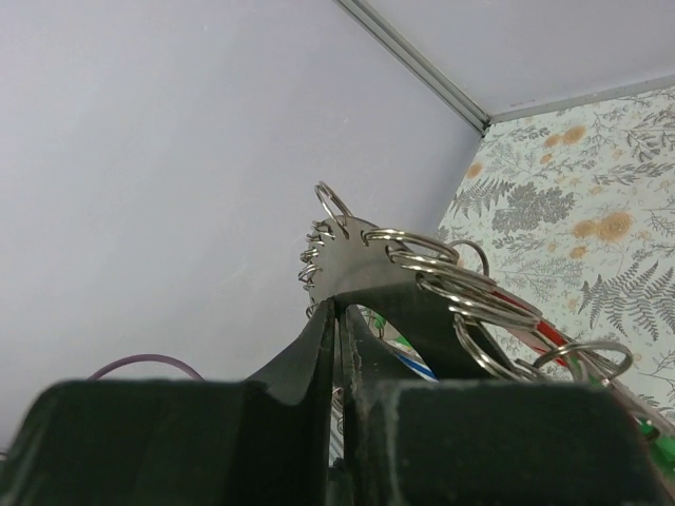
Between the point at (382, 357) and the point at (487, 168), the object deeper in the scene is the point at (487, 168).
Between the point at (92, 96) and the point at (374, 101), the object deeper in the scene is the point at (374, 101).
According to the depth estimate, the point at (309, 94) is 32.0 inches from the camera.
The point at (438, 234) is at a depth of 34.7 inches.
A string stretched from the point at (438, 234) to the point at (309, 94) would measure 15.3 inches.
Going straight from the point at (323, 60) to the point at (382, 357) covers 32.7 inches.
